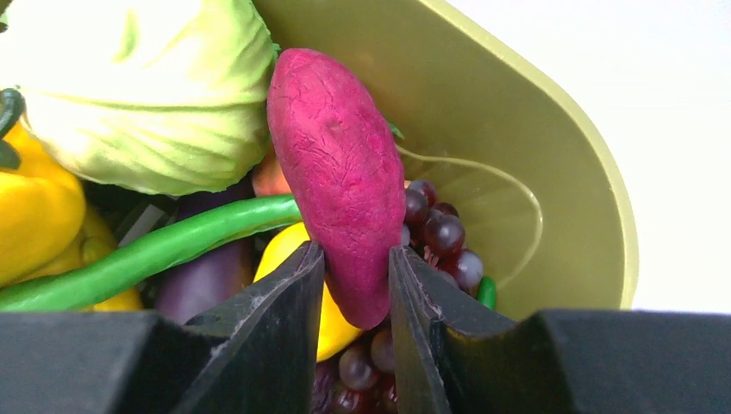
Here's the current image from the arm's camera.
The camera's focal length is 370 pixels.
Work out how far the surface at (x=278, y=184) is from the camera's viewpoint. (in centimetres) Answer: 17.7 cm or so.
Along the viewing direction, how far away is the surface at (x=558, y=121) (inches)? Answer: The surface at (x=558, y=121) sits about 6.0 in away.
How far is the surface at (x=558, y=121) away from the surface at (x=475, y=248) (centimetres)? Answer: My estimate is 9.1 cm.
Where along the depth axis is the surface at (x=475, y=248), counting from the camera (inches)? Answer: It's 8.6 in away.
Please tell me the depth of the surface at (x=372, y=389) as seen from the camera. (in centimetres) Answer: That's 18.0 cm.
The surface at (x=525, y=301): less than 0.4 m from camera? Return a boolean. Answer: true
